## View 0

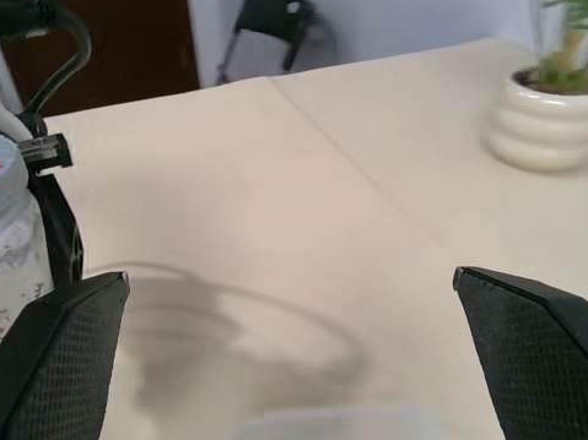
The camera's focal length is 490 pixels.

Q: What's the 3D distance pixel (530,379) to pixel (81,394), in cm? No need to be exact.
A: Roughly 7 cm
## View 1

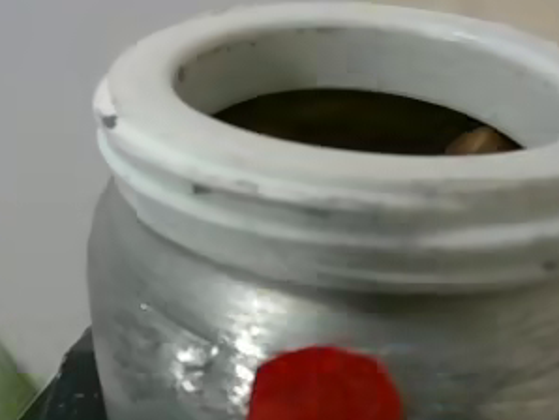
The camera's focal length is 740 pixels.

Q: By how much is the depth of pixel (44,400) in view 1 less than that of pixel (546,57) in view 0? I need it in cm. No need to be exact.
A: 38 cm
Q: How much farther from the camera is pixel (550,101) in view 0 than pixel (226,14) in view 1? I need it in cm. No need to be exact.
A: 35 cm
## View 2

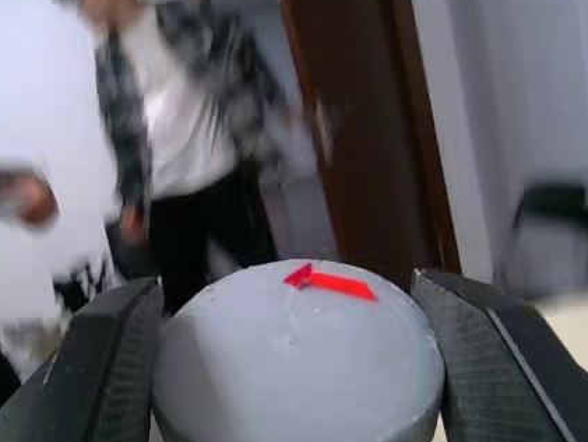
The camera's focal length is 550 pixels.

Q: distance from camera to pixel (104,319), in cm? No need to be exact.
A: Roughly 7 cm
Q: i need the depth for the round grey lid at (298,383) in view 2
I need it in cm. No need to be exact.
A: Roughly 8 cm
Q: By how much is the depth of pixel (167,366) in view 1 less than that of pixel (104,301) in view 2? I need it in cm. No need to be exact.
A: 3 cm
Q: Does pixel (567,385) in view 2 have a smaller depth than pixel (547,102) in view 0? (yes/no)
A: Yes
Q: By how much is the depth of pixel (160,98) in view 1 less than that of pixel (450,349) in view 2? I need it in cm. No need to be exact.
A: 3 cm
